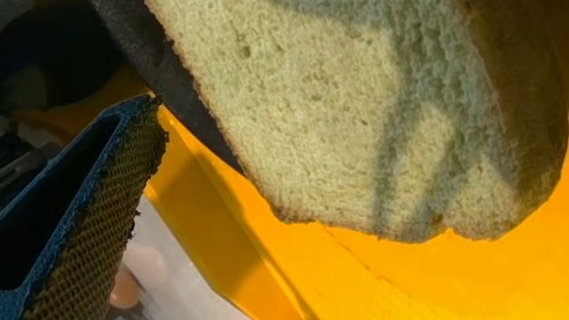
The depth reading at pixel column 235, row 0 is 15.2 cm.
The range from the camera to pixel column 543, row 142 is 10.2 cm.
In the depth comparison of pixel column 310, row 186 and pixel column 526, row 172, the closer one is pixel column 526, row 172.
